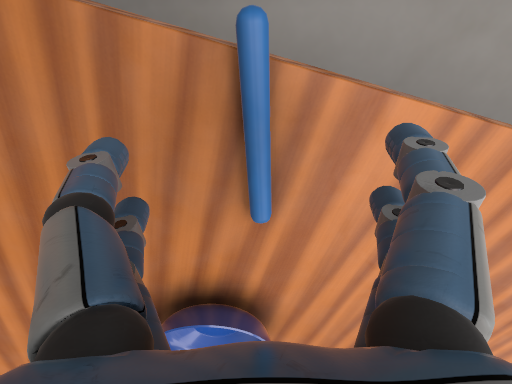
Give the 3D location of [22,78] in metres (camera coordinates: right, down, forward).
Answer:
(-0.181, -0.088, 0.188)

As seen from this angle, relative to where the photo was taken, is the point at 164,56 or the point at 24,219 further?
the point at 24,219

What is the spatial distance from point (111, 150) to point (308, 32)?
36.08 inches

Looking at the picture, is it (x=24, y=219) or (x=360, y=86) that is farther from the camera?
(x=24, y=219)

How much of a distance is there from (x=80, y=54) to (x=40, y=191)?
151mm

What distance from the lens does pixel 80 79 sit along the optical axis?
0.617 feet

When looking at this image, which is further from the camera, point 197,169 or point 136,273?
point 197,169

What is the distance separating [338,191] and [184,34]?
191mm

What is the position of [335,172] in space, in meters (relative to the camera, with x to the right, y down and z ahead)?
(0.077, -0.019, 0.235)

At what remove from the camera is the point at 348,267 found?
0.314 m

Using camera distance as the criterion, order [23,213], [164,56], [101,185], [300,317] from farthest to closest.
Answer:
[300,317] → [23,213] → [164,56] → [101,185]

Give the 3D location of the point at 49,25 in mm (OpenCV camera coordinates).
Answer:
(-144, -116, 169)

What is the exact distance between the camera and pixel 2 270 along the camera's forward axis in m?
0.314

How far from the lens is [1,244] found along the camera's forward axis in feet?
0.944

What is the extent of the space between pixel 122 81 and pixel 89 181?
0.140m

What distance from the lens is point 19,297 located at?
347mm

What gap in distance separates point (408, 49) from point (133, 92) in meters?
1.008

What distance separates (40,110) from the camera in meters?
0.201

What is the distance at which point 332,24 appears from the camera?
2.663 feet

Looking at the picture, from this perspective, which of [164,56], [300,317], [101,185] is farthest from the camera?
[300,317]

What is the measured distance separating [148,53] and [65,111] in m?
0.090

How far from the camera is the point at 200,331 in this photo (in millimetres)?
389

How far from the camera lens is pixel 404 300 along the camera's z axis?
4.4 centimetres
